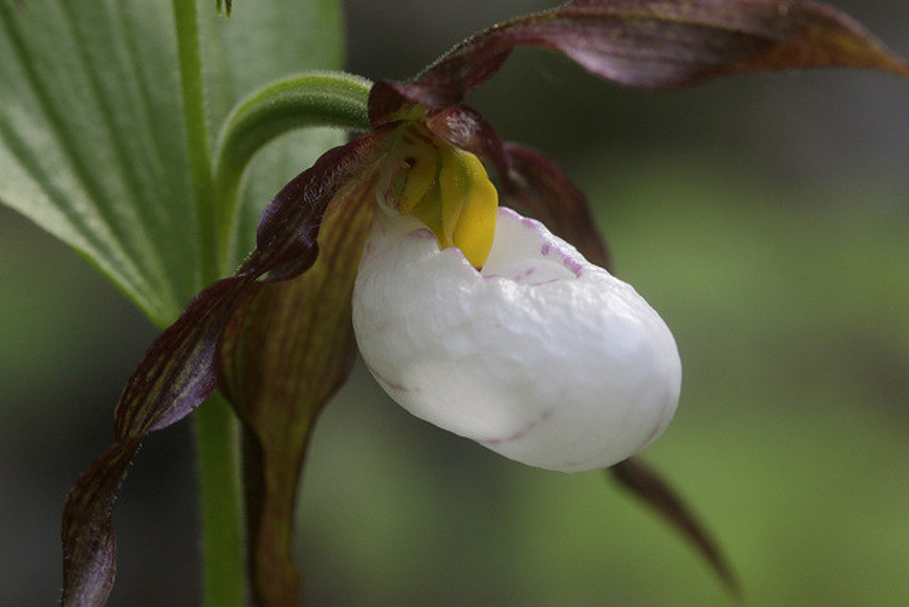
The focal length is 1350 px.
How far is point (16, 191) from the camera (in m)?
0.105
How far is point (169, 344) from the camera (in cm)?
9.2
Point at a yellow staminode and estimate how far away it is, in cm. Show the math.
Location: (450, 198)
Edges: (418, 145), (487, 256)
Span in pixels = sqrt((487 - 418)**2 + (256 - 145)**2) = 131 px
Real span ~ 1.0 cm
Distance from the camera = focal length * real span / span in pixels = 1350 * 1.0 / 131 = 10.3 cm
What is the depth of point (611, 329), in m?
0.090
